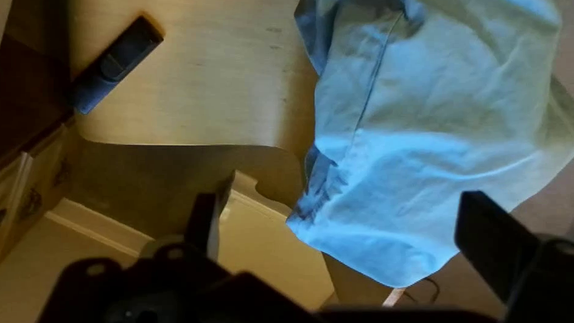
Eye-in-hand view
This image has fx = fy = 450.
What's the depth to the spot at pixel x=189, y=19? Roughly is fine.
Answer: Approx. 70cm.
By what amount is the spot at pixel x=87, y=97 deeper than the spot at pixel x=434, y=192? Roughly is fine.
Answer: Approx. 37cm.
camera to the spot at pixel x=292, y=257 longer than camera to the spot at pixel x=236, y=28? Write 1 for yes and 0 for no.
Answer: 1
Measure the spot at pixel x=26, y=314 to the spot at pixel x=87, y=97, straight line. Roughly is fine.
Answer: Approx. 56cm.
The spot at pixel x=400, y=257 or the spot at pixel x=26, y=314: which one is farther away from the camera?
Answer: The spot at pixel x=26, y=314.
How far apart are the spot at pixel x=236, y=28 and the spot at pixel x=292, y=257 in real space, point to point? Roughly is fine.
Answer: Approx. 70cm.
